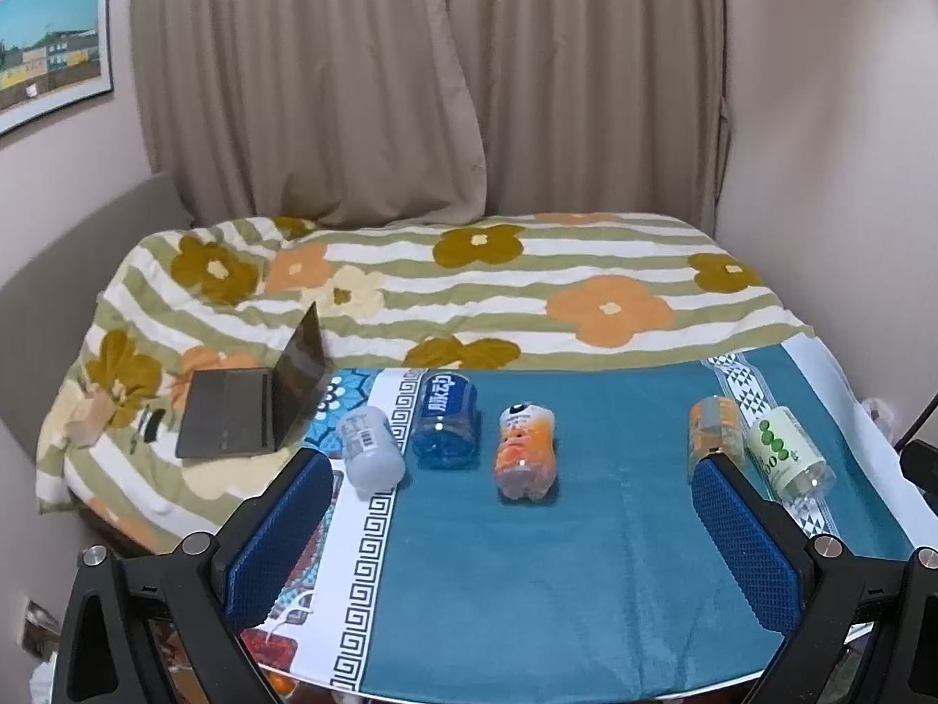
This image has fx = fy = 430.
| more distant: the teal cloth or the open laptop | the open laptop |
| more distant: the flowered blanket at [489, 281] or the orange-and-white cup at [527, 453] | the flowered blanket |
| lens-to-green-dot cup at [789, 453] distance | 35 cm |
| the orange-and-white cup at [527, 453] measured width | 5 cm |
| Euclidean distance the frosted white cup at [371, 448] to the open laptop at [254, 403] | 56 cm |
